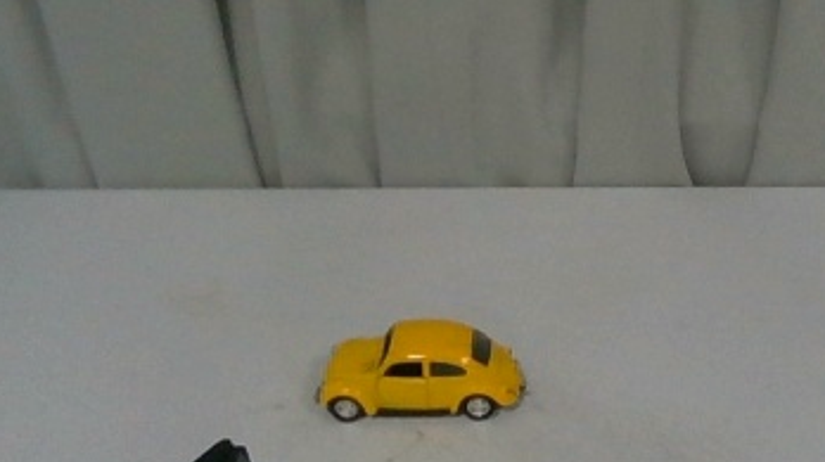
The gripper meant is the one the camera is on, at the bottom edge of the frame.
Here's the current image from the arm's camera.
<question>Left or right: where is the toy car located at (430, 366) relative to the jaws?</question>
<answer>left</answer>
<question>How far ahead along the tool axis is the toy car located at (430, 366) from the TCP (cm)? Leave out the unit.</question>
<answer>28.4</answer>
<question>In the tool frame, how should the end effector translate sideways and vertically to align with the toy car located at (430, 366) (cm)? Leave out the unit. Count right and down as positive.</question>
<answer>[-5.1, 21.0]</answer>
